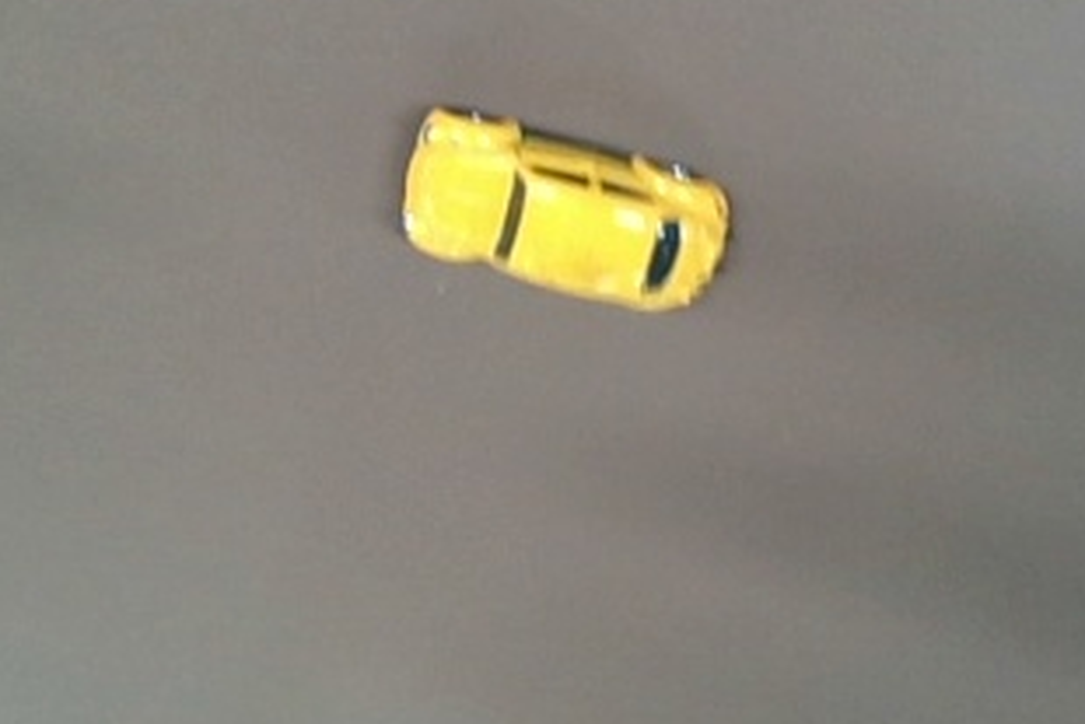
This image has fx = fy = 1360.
The maximum extent of the car is roughly 4.1 inches.
From the image, the width of the car is estimated at 1.9 inches.
The car appears at a camera distance of 16.6 inches.
